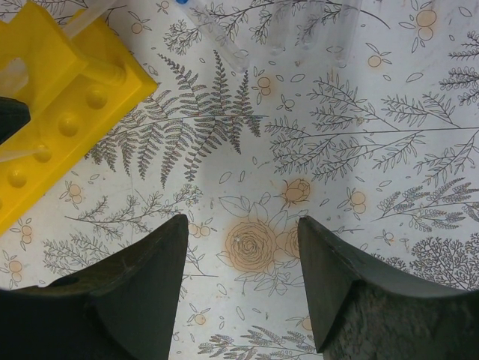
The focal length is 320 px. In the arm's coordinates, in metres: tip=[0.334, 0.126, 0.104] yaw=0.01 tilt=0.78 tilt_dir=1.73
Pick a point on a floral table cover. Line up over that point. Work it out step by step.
Floral table cover: at (396, 145)
Going straight down, the gripper lands at: (263, 194)
Error right in the image ≈ 0.095 m
Error up in the image ≈ 0.036 m
Image right, in the arm's axes = (cos(yaw), sin(yaw)) = (cos(0.01), sin(0.01)) = (1.000, 0.010)
Image up, in the arm's axes = (-sin(yaw), cos(yaw)) = (-0.010, 1.000)
Move = error right * image right + error up * image up = 0.095 * (1.000, 0.010) + 0.036 * (-0.010, 1.000) = (0.095, 0.037) m
New position = tip + move = (0.334, 0.126) + (0.095, 0.037) = (0.429, 0.163) m
Distance to move = sqrt(0.095^2 + 0.037^2) = 0.102 m
Lined up to begin with (within 0.02 m)? 0.102 >= 0.02, so no
